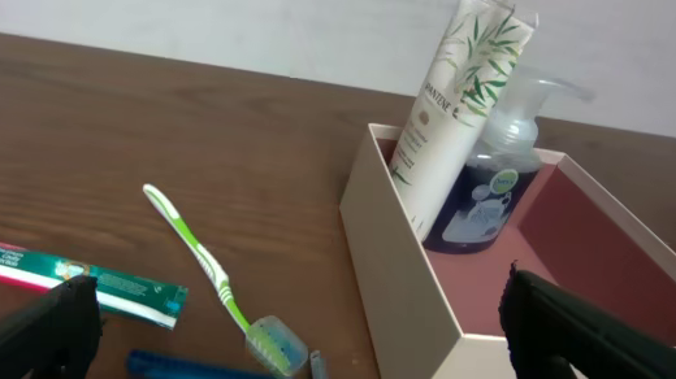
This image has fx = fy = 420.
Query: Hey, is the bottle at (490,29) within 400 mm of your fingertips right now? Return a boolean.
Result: True
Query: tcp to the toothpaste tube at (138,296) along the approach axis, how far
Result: About 121 mm
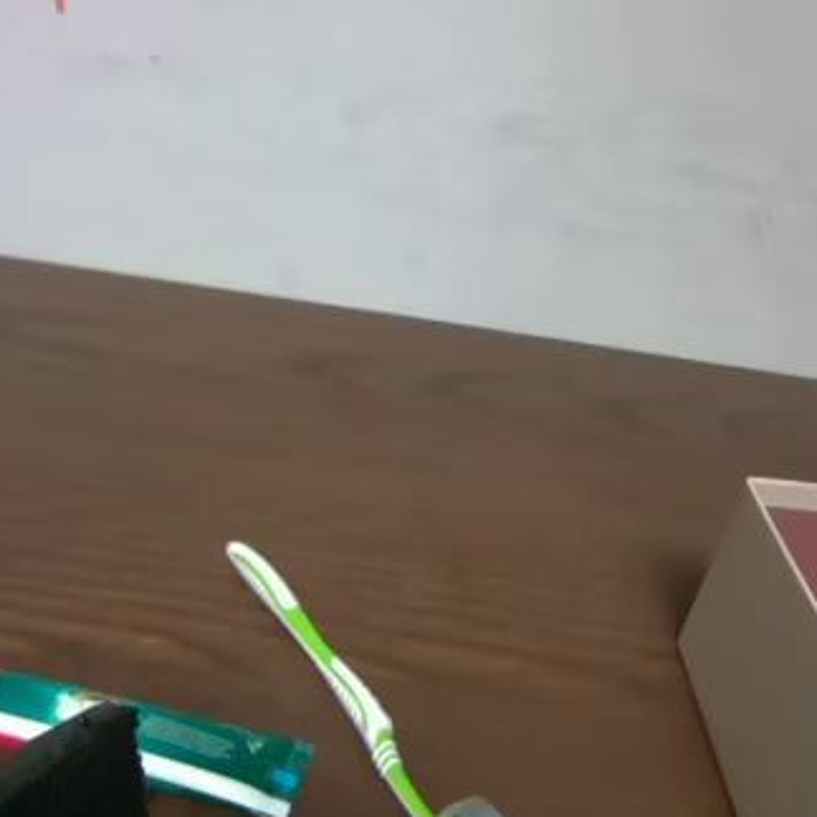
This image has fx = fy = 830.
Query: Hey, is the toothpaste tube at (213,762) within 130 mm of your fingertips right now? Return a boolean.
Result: False
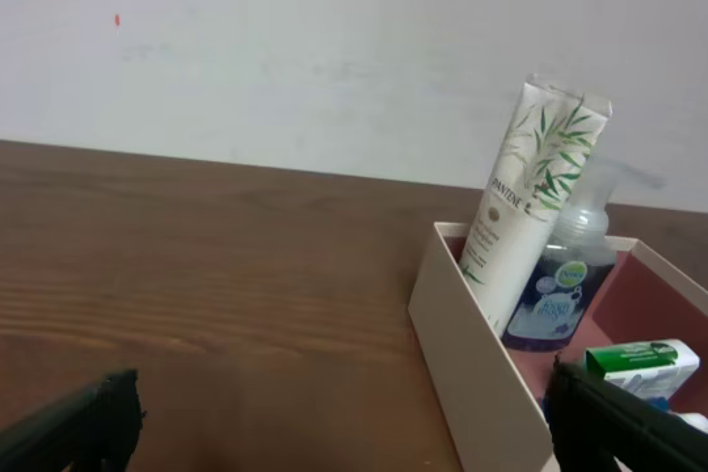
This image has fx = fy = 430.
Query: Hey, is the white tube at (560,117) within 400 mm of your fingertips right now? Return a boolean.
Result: True
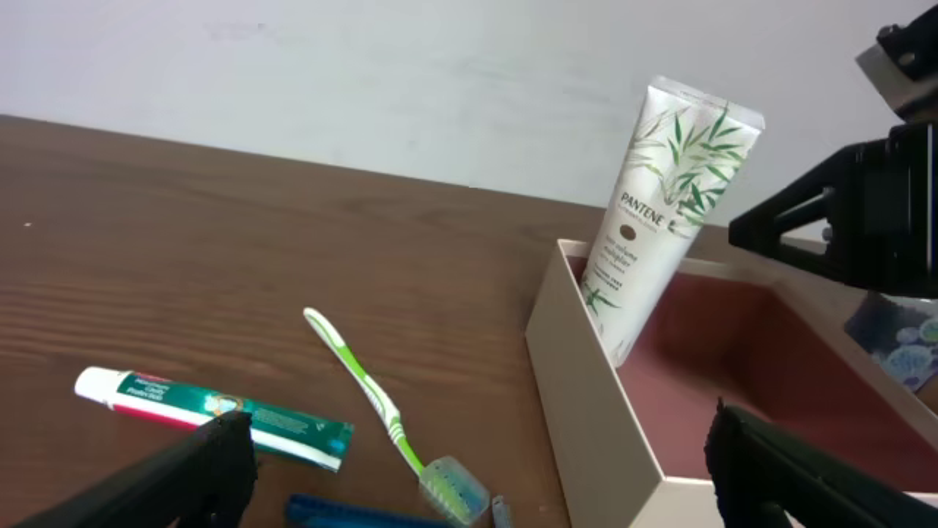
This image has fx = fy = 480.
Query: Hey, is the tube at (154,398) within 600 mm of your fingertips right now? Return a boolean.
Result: True
